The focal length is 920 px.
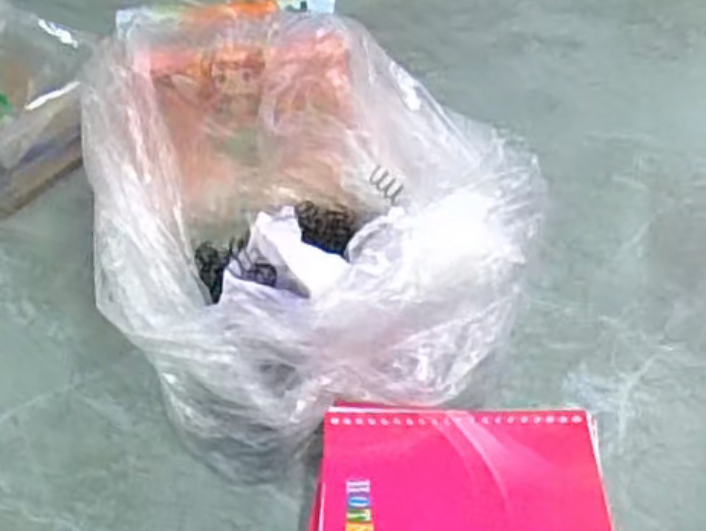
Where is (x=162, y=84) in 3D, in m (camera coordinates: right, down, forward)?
(-0.125, -0.118, 0.607)

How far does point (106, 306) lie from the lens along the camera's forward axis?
1.632 ft

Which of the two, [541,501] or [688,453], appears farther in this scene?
[688,453]

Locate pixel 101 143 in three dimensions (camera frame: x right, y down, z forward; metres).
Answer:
(-0.152, -0.074, 0.555)

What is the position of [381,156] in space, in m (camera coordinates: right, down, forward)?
(0.017, -0.068, 0.584)

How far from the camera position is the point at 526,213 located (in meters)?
0.514

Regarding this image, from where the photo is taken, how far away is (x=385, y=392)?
0.466 meters

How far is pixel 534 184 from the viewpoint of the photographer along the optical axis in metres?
0.522

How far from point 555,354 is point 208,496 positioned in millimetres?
214

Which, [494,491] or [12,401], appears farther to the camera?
[12,401]

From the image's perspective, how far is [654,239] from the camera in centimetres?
62.3

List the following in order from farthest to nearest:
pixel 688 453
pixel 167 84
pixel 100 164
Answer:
1. pixel 167 84
2. pixel 100 164
3. pixel 688 453

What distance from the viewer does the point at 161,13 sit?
0.614 metres

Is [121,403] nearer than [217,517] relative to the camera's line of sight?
No

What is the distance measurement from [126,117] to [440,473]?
0.291m

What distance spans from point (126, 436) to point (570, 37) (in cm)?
53.7

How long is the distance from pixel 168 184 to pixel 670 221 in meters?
0.333

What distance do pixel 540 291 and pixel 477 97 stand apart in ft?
0.765

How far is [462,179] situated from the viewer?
519 millimetres

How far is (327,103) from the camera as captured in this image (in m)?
0.584

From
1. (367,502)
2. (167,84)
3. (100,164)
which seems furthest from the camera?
(167,84)

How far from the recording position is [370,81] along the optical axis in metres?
0.582

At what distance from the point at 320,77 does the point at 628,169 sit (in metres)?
0.243
